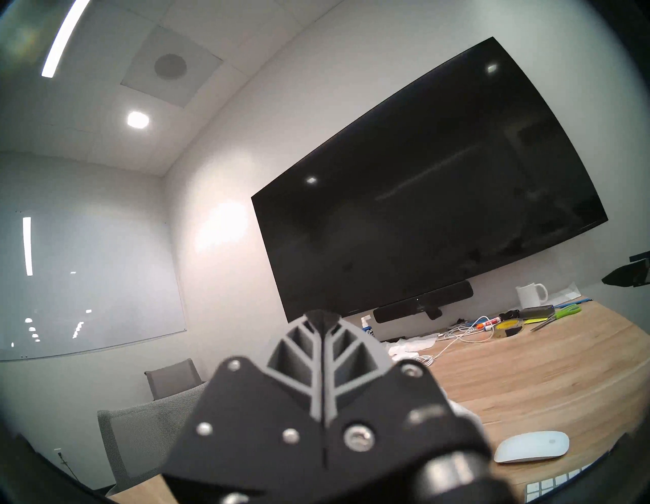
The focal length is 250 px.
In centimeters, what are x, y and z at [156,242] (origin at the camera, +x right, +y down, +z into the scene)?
(-176.0, -9.7, 242.8)

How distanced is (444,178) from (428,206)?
0.14m

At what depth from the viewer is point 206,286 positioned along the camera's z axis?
86.26 inches

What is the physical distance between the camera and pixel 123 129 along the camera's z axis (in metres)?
1.91

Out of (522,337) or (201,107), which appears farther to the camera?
(201,107)

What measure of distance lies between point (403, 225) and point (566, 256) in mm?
729

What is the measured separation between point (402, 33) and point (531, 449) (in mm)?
1852

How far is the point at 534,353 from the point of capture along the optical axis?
54.6cm

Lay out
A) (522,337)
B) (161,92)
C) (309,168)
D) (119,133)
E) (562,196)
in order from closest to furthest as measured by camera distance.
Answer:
(522,337) → (562,196) → (309,168) → (161,92) → (119,133)

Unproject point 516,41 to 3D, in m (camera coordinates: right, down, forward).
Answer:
(0.961, -1.050, 0.918)

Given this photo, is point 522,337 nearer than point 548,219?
Yes

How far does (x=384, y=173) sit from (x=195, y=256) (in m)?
1.91

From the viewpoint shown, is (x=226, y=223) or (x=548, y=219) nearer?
(x=548, y=219)

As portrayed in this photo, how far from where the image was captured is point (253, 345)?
1867 millimetres

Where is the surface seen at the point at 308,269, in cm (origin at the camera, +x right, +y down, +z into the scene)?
(-9.2, 10.4, 143.9)

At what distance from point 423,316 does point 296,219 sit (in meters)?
0.88

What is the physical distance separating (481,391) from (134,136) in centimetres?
300.1

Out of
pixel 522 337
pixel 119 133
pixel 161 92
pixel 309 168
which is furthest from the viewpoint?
pixel 119 133

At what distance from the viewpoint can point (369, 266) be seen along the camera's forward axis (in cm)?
124.1

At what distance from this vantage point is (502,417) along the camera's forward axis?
375 millimetres

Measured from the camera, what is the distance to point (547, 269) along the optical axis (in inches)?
37.07

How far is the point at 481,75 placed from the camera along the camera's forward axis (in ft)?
3.16

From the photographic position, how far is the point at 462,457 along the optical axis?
4.3 cm
